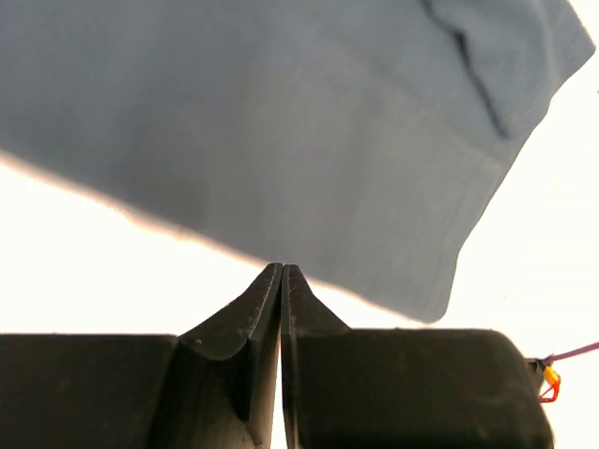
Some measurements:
1. How much deeper does point (471, 83) sit in the image than point (127, 85)?
72 mm
2. Distance of point (56, 268) from camera < 400 mm? (Y/N)
Y
3. Which of the two, point (294, 172) or point (377, 275), is further from the camera?
Point (377, 275)
4. Point (247, 85) closer than 100 mm to the lens? (Y/N)
N
5. How far off is point (103, 176) from whoever took this picture?
190 mm
6. Work out how far point (294, 172) is from point (377, 275).
103 mm
